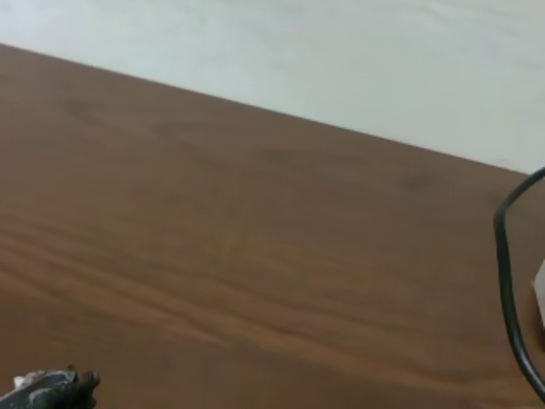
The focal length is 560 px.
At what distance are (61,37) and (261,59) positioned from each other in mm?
222

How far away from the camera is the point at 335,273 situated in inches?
15.19

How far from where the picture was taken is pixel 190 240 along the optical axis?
1.319ft

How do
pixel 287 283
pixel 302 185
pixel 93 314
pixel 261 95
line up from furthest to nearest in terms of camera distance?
pixel 261 95
pixel 302 185
pixel 287 283
pixel 93 314

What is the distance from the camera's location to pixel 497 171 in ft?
1.832

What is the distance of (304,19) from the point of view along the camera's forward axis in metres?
0.580

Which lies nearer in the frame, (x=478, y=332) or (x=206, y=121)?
(x=478, y=332)

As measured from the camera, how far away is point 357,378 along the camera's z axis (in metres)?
0.306

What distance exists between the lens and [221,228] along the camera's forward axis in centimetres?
41.8

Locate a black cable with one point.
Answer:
[504,256]

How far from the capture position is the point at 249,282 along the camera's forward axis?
0.371 metres

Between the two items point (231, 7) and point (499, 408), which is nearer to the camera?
point (499, 408)

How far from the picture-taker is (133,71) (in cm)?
65.7

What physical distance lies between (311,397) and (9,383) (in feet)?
0.480

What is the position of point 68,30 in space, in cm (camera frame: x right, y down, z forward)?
(-21.6, -18.8, 65.1)

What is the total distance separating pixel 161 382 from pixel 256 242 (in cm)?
13.8

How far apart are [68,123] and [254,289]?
270 millimetres

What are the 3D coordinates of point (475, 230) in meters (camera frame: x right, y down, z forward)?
(0.172, 0.022, 0.455)
